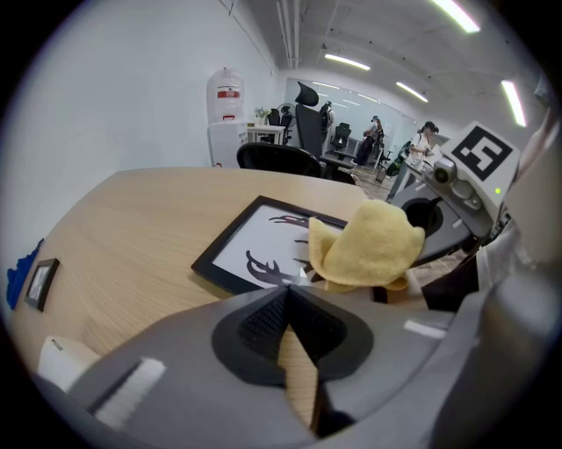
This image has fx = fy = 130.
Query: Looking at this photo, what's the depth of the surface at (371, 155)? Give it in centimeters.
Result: That's 287.9 centimeters.
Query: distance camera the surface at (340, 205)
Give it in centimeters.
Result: Depth: 25.3 centimeters.
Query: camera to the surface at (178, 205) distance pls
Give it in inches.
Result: Approximately 8.1 inches.
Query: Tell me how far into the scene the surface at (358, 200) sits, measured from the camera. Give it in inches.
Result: I'd say 11.0 inches.
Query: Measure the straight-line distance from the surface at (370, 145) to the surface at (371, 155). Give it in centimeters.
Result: Best guess: 30.2 centimeters.
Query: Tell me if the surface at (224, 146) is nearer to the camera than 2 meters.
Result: yes
